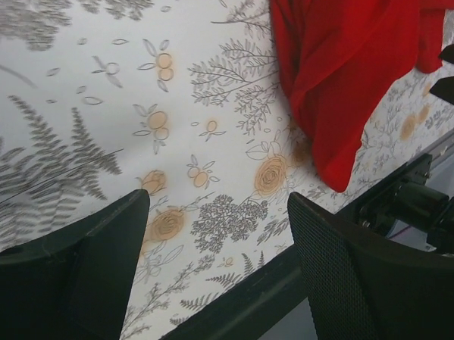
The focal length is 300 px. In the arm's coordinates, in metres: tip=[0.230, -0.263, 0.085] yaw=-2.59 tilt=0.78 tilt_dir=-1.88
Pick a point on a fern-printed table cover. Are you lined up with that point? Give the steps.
Fern-printed table cover: pixel (127, 84)
Going straight down, the gripper lands at: (157, 156)
Gap right in the image ≈ -0.015 m
Gap up in the image ≈ 0.049 m
Image right, in the arm's axes = (cos(yaw), sin(yaw)) = (cos(-2.59), sin(-2.59)) = (-0.852, -0.524)
Image up, in the arm's axes = (-sin(yaw), cos(yaw)) = (0.524, -0.852)
Move = gap right × image right + gap up × image up = -0.015 × (-0.852, -0.524) + 0.049 × (0.524, -0.852) = (0.038, -0.034) m
Target = tip + move = (0.230, -0.263) + (0.038, -0.034) = (0.268, -0.297) m
Length of the move = √(0.038² + (-0.034)²) = 0.051 m
Lined up (within 0.02 m)? 0.051 ≥ 0.02, so no
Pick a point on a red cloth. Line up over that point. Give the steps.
Red cloth: pixel (351, 33)
Going straight down, the gripper lands at: (157, 156)
Gap right in the image ≈ 0.107 m
Gap up in the image ≈ 0.076 m
Image right, in the arm's axes = (cos(yaw), sin(yaw)) = (cos(-2.59), sin(-2.59)) = (-0.852, -0.524)
Image up, in the arm's axes = (-sin(yaw), cos(yaw)) = (0.524, -0.852)
Move = gap right × image right + gap up × image up = 0.107 × (-0.852, -0.524) + 0.076 × (0.524, -0.852) = (-0.051, -0.121) m
Target = tip + move = (0.230, -0.263) + (-0.051, -0.121) = (0.179, -0.384) m
Length of the move = √((-0.051)² + (-0.121)²) = 0.131 m
Lined up already (within 0.02 m)? 0.131 ≥ 0.02, so no
